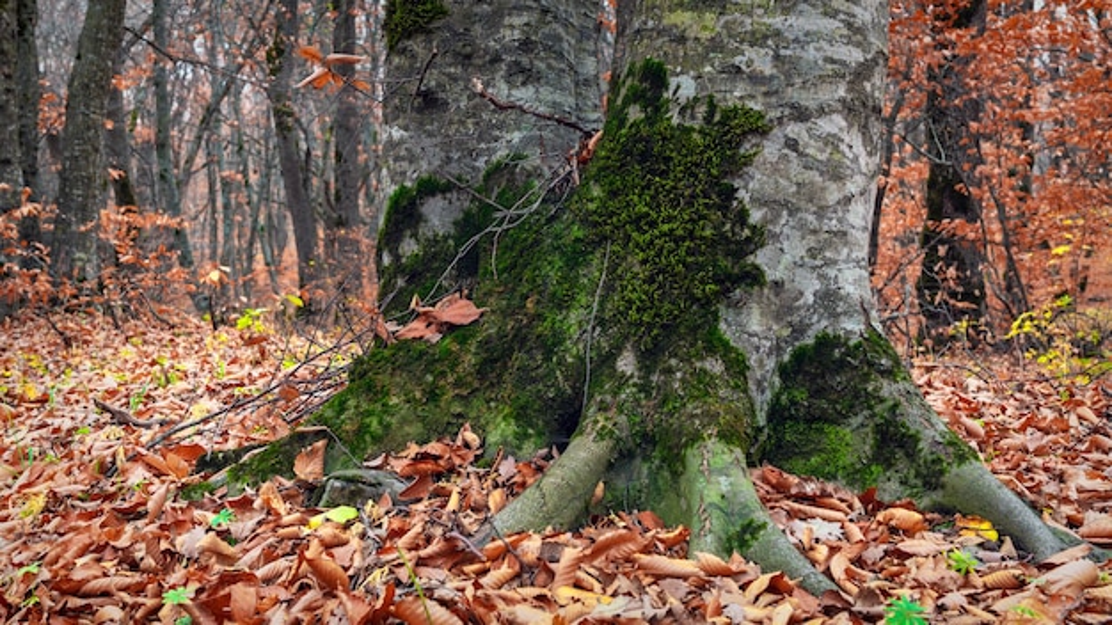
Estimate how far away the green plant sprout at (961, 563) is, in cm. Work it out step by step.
Opposite edges: (947, 561), (979, 561)
Physical size ≈ 9.2 cm
Size in pixels = 979 - 947 = 32 px
Focal length ≈ 720 px
Distance from the camera = focal length * physical size / size in pixels = 720 * 9.2 / 32 = 207.0 cm
